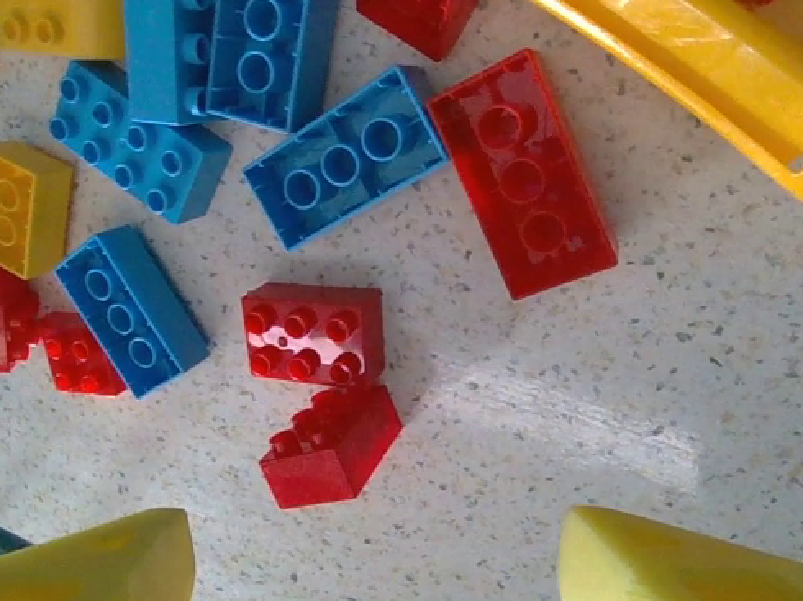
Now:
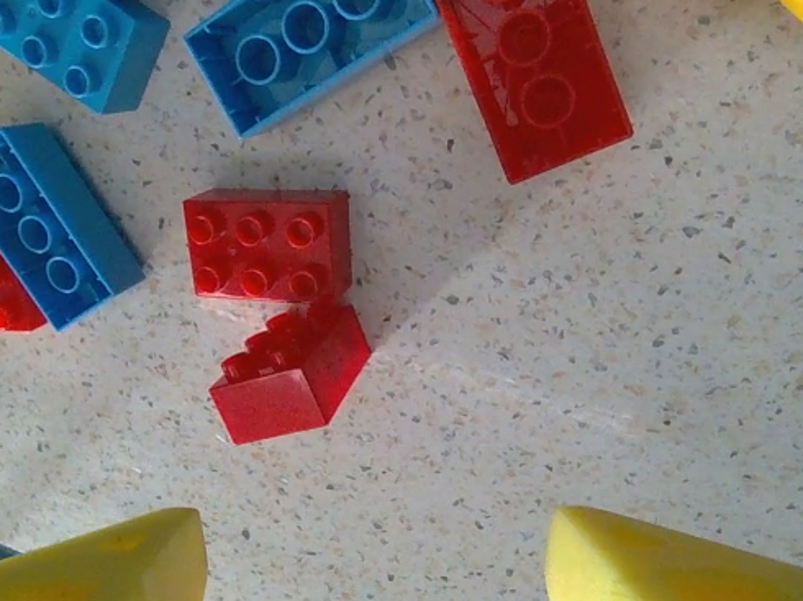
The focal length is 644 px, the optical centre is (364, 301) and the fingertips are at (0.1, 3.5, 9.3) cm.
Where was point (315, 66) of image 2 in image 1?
[349, 195]
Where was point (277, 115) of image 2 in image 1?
[318, 233]
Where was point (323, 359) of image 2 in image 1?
[357, 438]
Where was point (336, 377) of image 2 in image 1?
[369, 452]
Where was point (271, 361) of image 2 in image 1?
[310, 440]
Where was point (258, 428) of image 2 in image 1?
[299, 496]
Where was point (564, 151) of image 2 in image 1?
[557, 275]
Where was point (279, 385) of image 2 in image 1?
[316, 462]
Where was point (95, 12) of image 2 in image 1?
[172, 148]
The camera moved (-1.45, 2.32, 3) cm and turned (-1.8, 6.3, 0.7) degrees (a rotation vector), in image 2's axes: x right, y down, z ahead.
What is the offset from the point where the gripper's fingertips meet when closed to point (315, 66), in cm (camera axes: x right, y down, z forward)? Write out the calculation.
Match in image 1: (349, 195)
Lens distortion: small
Without the rotation = (349, 195) rotated by (1.8, -6.3, -0.7) degrees = (276, 174)
Parallax in y = 174 - 66 = 108 px
Pixels from centre = 174 - 301 = -127 px
Depth = (focal length · move down - pixels from centre · move ahead) / parallax = (644 · 2.32 - (-127) · 3) / 108 = (1494.08 - (-381)) / 108 = 1875.08 / 108 = 17.4 cm
Right of the camera = (x - centre x) · depth / focal length = (315 - 364) · 17.4 / 644 = -1.3 cm
Down from the camera = (y - centre y) · depth / focal length = (66 - 301) · 17.4 / 644 = -6.3 cm
Offset = (right, down, depth) - fingertips = (-1.3, -6.3, 17.4) - (0.1, 3.5, 9.3) = (-1.4, -9.8, 8.1) cm
If I closed now, would that point be between the fingertips? no
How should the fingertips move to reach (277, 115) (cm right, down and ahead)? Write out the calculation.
Match in image 1: (318, 233)
Lens distortion: small
Without the rotation = (318, 233) rotated by (1.8, -6.3, -0.7) degrees = (245, 212)
Parallax in y = 212 - 115 = 97 px
Pixels from centre = 212 - 301 = -89 px
Depth = (focal length · move down - pixels from centre · move ahead) / parallax = (644 · 2.32 - (-89) · 3) / 97 = (1494.08 - (-267)) / 97 = 1761.08 / 97 = 18.2 cm
Right of the camera = (x - centre x) · depth / focal length = (277 - 364) · 18.2 / 644 = -2.5 cm
Down from the camera = (y - centre y) · depth / focal length = (115 - 301) · 18.2 / 644 = -5.3 cm
Offset = (right, down, depth) - fingertips = (-2.5, -5.3, 18.2) - (0.1, 3.5, 9.3) = (-2.6, -8.8, 8.9) cm
If I closed now, would that point be between the fingertips? no
